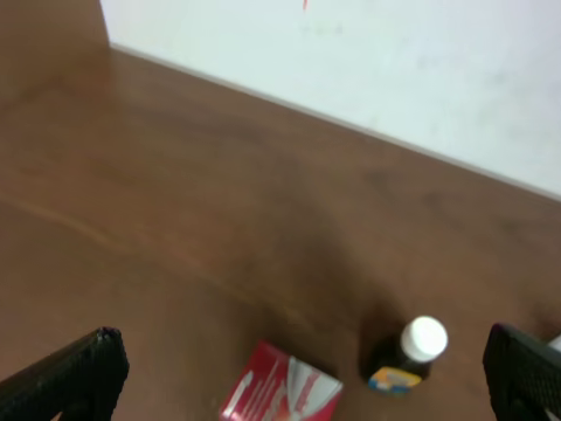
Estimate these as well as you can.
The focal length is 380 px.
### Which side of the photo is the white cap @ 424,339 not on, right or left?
left

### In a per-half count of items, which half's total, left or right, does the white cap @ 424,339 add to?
right

